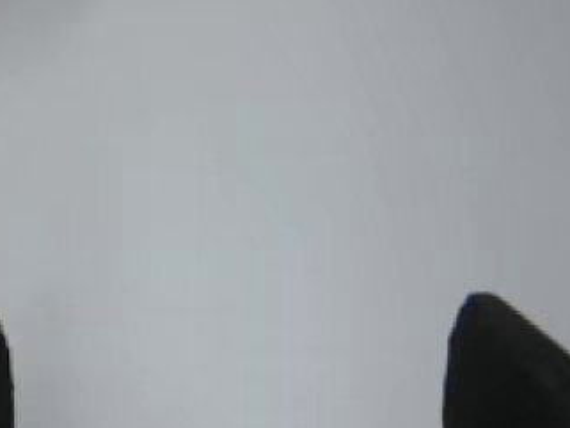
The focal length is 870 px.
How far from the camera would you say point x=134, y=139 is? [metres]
Approx. 0.388 m.
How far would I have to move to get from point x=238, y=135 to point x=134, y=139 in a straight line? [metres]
Approx. 0.047 m.
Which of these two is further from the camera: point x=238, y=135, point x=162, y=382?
Point x=238, y=135.
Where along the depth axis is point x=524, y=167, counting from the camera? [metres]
Approx. 0.373 m.
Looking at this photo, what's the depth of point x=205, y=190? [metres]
Approx. 0.373 m.
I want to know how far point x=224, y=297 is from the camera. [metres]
Approx. 0.346 m.
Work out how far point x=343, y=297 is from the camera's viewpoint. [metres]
Approx. 0.344 m.
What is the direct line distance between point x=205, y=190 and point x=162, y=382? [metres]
Approx. 0.087 m.
